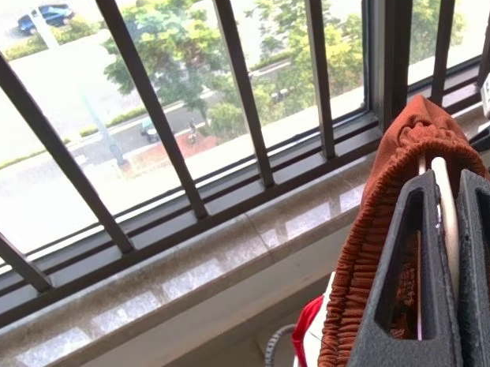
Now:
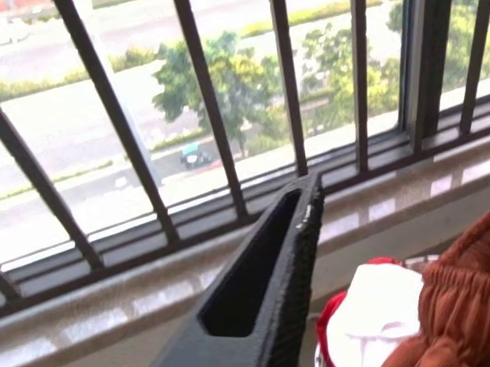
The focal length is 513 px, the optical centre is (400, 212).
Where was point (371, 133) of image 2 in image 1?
[335, 115]
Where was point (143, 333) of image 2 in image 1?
[105, 354]
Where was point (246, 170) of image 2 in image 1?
[200, 167]
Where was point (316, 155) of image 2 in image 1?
[278, 143]
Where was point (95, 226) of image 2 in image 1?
[34, 244]
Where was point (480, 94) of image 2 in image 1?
[450, 63]
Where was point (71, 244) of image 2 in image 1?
[7, 267]
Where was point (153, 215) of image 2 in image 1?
[99, 227]
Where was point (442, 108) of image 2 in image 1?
[410, 82]
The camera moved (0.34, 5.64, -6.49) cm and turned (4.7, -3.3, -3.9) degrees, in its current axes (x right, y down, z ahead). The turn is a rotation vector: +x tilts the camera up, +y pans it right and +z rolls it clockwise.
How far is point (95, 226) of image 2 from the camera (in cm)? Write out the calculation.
In image 1: (34, 244)
Lens distortion: small
With the camera's turn undone = (34, 244) rotated by (-4.7, 3.3, 3.9) degrees = (72, 261)
Parallax in y = 261 - 226 = 35 px
Pixels from centre = 261 - 212 = 49 px
Depth = (focal length * move down - pixels from centre * move ahead) / parallax = (513 * 5.64 - 49 * (-6.49)) / 35 = (2893.32 - (-318.01)) / 35 = 3211.33 / 35 = 91.8 cm
